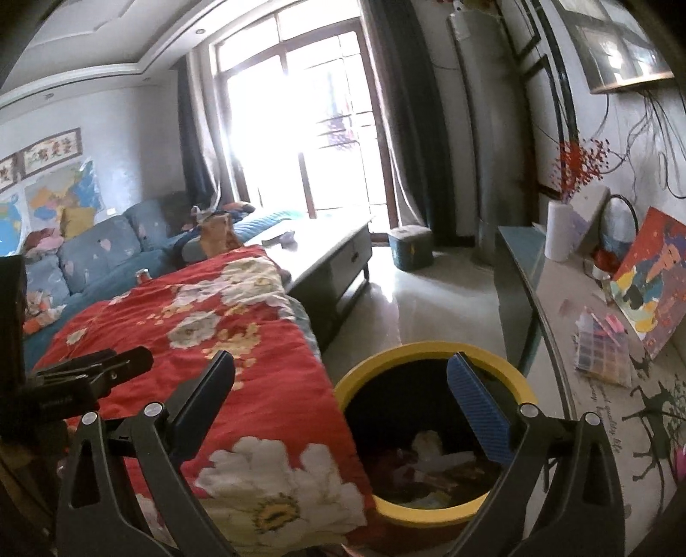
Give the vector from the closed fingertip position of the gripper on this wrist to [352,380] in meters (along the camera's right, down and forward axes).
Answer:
(0.014, 0.100, 0.216)

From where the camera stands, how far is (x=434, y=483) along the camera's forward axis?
309mm

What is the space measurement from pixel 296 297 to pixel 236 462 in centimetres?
74.2

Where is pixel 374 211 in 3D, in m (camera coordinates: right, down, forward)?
(0.315, -0.652, 2.383)

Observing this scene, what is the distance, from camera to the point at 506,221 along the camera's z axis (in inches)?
56.04

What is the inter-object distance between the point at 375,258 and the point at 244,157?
6.031ft

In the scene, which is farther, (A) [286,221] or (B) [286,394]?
(A) [286,221]

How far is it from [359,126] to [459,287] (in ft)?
5.354

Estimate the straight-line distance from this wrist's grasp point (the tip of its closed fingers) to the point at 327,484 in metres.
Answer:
0.137

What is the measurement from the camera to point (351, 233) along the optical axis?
1362mm

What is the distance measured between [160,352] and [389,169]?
217.2 cm

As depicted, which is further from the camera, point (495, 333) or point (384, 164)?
point (384, 164)

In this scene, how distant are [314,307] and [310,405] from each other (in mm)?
805

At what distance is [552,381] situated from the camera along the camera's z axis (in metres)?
0.385

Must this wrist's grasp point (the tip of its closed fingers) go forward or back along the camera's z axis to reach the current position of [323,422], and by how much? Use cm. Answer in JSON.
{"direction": "forward", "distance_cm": 9.2}

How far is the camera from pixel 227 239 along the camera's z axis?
1.102m

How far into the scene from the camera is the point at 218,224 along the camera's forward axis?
106.1 centimetres

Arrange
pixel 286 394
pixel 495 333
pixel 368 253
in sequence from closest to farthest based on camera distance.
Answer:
pixel 286 394 < pixel 495 333 < pixel 368 253

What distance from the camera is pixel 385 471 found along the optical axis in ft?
1.193

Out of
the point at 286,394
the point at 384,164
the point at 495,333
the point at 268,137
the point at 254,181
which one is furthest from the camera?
the point at 254,181

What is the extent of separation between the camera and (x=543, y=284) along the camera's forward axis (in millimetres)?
577

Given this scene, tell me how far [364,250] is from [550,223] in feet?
3.524

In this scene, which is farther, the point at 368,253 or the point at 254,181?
the point at 254,181

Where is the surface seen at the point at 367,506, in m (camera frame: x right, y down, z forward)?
(0.023, 0.198, 0.167)

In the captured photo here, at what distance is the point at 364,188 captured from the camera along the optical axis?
2320 millimetres

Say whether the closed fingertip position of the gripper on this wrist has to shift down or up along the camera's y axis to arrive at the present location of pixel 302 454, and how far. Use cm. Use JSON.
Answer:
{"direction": "down", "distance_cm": 11.2}

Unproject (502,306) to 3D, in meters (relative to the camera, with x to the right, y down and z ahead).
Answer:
(0.691, 0.104, 0.974)
